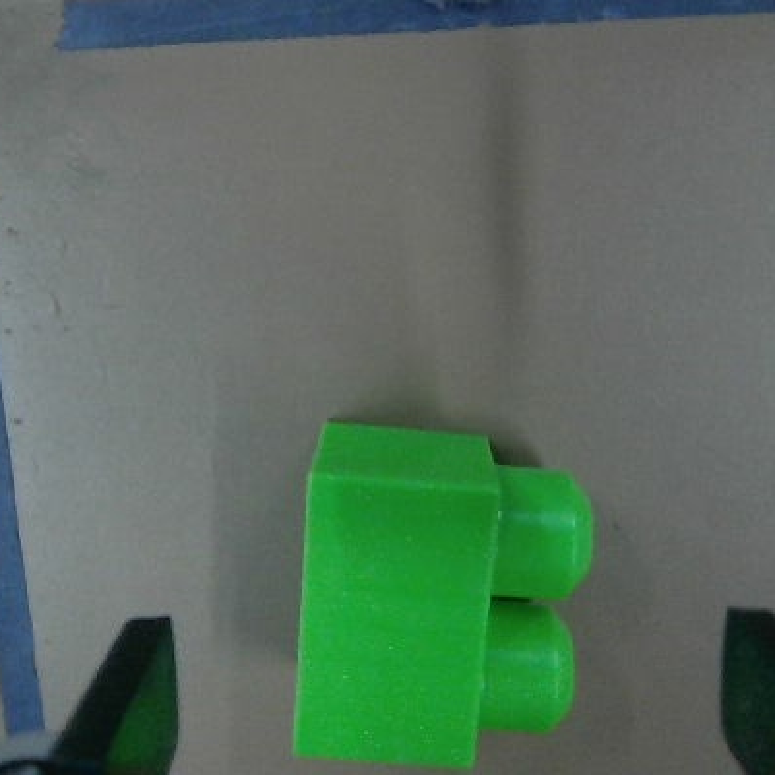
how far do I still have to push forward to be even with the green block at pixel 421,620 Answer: Approximately 1.8 centimetres.
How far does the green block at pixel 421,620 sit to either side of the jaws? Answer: Close to 0.3 centimetres to the left.
